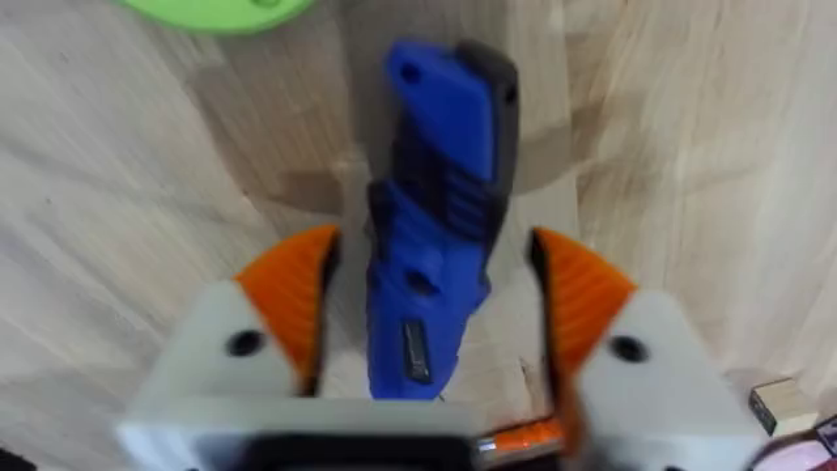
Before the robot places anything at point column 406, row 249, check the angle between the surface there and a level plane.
39 degrees

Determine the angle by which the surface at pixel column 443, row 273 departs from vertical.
75 degrees

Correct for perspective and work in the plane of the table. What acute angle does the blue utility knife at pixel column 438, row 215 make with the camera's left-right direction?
83 degrees

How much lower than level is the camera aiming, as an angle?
48 degrees

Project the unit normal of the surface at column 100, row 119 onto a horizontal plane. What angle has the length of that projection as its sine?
0 degrees

